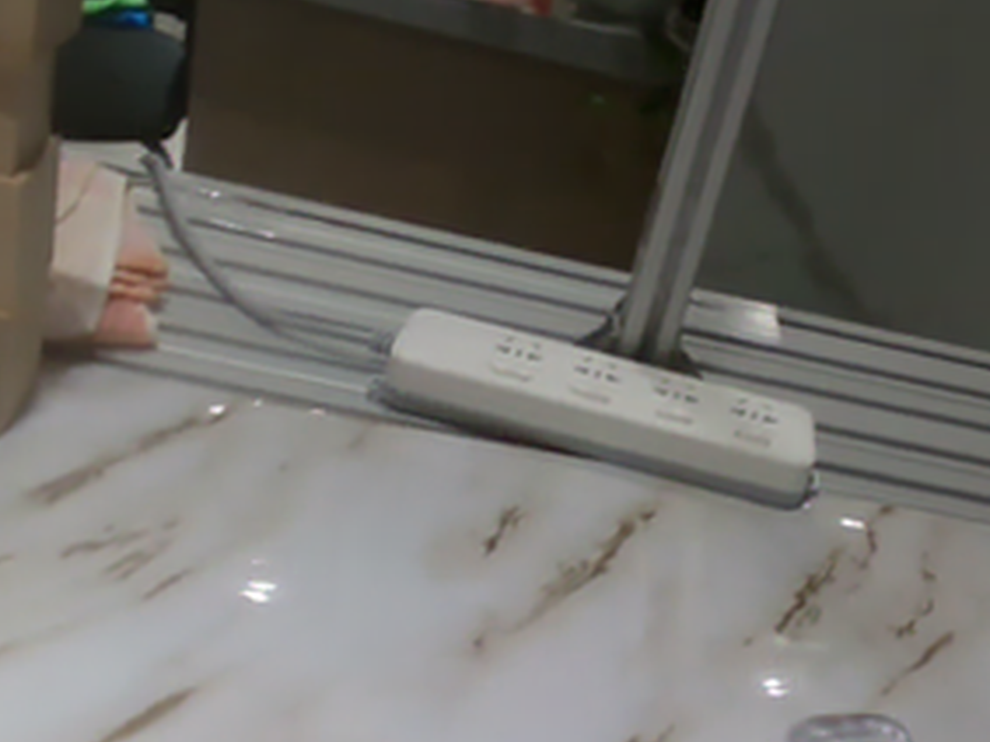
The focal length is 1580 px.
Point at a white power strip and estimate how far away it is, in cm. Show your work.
Location: (491, 376)
Endpoints: (394, 353), (811, 459)
Size in the image = sqrt((811 - 394)^2 + (459 - 353)^2) = 430 px
True size ≈ 21.6 cm
Distance = focal length * true size / size in the image = 1580 * 21.6 / 430 = 79.4 cm
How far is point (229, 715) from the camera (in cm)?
57.3
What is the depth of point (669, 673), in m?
0.66
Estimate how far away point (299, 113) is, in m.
2.32
